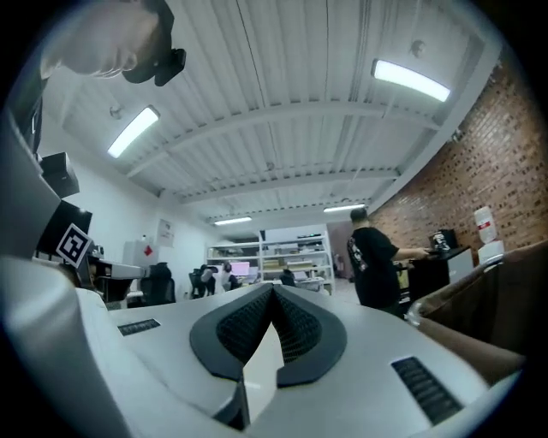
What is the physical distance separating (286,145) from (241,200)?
9.333 feet

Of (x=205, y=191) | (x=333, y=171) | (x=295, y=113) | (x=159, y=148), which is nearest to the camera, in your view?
(x=295, y=113)

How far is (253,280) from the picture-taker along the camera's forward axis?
15.178ft

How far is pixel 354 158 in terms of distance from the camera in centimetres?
268.3

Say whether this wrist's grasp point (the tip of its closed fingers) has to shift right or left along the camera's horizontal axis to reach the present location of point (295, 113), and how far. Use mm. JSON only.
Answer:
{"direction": "right", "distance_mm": 362}

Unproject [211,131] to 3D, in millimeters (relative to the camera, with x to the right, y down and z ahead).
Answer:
(-1058, -1575, 1866)

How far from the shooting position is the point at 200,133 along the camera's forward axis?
189.0 centimetres

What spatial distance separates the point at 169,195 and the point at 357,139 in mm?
5805

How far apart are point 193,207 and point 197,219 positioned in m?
0.67

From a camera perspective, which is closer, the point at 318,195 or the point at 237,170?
the point at 237,170

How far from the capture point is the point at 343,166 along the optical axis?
298.8cm

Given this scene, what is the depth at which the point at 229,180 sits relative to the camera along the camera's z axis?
3717mm

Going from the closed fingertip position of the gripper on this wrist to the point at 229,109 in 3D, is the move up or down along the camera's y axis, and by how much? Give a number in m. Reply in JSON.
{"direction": "up", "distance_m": 1.967}

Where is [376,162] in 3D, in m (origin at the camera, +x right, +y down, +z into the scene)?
(2.785, -1.572, 2.694)

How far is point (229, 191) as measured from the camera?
13.234 feet

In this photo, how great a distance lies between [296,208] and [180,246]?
5005 mm

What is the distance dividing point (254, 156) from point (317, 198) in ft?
9.92

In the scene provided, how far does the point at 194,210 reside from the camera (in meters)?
5.27

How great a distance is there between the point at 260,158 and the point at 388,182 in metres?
4.26

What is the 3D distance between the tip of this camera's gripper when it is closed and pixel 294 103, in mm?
2289

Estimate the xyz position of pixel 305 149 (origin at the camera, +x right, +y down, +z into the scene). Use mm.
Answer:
(735, -1571, 2552)

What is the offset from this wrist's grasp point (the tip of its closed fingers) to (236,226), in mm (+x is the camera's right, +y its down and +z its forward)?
(-1814, 220, 6493)

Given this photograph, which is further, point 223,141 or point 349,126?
point 223,141

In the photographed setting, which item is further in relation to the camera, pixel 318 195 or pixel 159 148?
pixel 318 195

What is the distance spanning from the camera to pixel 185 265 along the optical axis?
4279 mm

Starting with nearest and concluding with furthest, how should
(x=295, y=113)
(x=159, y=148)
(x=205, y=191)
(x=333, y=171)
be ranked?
(x=295, y=113), (x=159, y=148), (x=333, y=171), (x=205, y=191)

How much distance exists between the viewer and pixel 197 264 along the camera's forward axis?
4.96 meters
